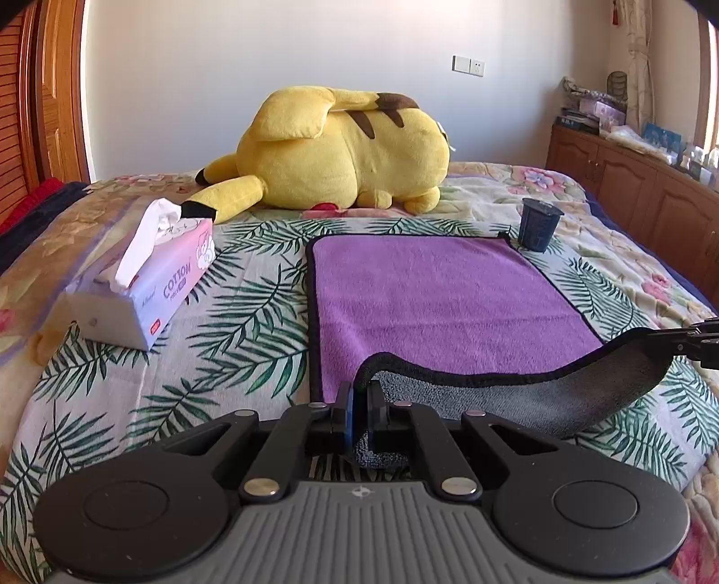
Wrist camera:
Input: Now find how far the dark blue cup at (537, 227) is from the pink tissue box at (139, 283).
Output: Around 0.487 m
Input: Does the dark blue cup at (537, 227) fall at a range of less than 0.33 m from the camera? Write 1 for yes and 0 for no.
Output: 0
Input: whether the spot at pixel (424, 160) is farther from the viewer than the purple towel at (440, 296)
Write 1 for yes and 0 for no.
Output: 1
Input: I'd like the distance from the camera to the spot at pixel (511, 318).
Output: Around 0.299 m
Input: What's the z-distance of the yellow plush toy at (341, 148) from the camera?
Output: Around 0.513 m
